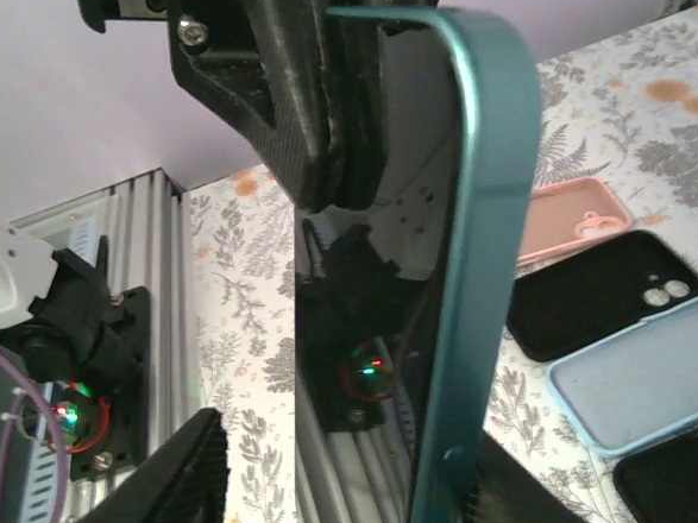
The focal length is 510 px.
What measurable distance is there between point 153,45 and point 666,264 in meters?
0.567

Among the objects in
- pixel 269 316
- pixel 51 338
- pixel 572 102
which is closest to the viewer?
pixel 51 338

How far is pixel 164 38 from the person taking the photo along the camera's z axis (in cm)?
57.2

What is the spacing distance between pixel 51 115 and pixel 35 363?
14.03 inches

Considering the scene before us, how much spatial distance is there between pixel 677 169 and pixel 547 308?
20.2 cm

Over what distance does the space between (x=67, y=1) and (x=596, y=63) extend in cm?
60.1

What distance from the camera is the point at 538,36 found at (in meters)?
0.676

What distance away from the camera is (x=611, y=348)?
0.402 m

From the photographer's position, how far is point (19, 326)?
36.3 centimetres

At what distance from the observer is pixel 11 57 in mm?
546

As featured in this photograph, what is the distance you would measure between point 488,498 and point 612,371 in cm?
37.6

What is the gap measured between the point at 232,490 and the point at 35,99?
0.503 meters

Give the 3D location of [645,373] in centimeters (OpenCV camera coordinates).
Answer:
(21.7, 8.3, 38.4)

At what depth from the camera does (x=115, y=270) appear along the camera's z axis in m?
0.592

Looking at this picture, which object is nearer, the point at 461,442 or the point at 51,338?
the point at 461,442

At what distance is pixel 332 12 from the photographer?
75 mm

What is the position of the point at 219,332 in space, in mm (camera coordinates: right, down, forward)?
(-130, 71, 505)

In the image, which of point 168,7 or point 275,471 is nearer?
point 168,7

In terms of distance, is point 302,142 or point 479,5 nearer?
point 302,142

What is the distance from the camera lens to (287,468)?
40.6 cm

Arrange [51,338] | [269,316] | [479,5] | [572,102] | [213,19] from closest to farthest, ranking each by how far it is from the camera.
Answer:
[213,19], [51,338], [269,316], [572,102], [479,5]

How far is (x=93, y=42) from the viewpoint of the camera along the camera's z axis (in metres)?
0.554

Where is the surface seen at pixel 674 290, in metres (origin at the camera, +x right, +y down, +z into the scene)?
(0.260, 0.023, 0.418)
